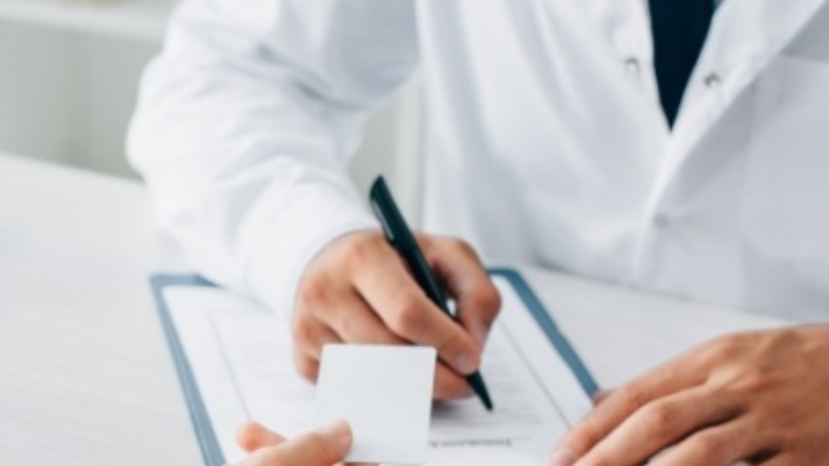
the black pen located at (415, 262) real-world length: 15 centimeters
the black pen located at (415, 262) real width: 1 centimeter
